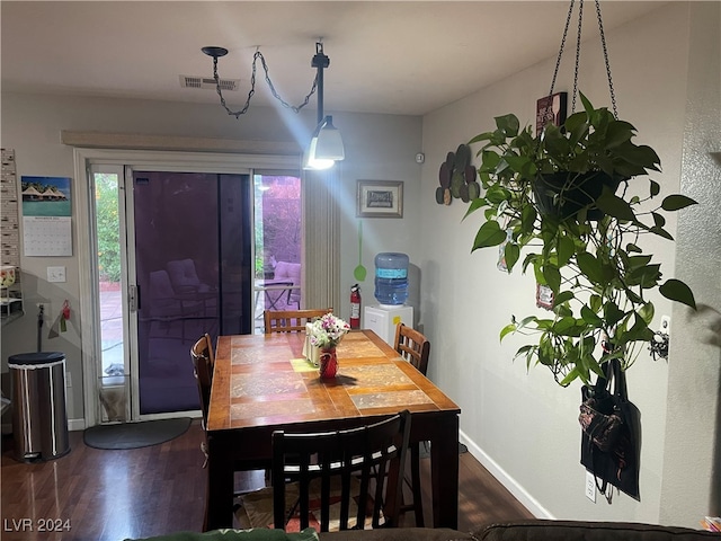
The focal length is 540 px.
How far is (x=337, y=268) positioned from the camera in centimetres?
434

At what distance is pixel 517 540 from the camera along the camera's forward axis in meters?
1.18

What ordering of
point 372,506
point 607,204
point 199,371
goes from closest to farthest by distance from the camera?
point 607,204 < point 372,506 < point 199,371

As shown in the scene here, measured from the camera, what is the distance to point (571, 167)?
1.21 m

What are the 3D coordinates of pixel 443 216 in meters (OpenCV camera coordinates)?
(0.62, -0.40, 4.07)

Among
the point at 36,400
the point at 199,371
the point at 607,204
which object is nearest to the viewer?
the point at 607,204

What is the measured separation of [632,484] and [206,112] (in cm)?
353

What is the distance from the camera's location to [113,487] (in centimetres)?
315

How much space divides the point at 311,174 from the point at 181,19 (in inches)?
78.1

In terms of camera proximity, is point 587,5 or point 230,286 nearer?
point 587,5

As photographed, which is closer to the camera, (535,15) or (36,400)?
(535,15)

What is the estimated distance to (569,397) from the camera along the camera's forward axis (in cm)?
262

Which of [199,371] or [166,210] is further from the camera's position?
[166,210]

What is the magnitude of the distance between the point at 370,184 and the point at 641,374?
268 centimetres

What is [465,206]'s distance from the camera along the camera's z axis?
365 cm

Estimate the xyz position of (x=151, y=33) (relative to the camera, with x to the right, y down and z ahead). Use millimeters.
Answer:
(-936, -1062, 2430)

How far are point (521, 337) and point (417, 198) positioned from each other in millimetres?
1824

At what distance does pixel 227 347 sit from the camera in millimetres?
3043

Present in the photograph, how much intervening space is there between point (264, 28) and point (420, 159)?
2252 mm

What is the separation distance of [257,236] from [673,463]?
318 centimetres

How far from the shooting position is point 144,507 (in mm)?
2951

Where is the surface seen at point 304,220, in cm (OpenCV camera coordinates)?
(-43, -39, 421)

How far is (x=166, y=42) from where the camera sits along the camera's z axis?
255 centimetres
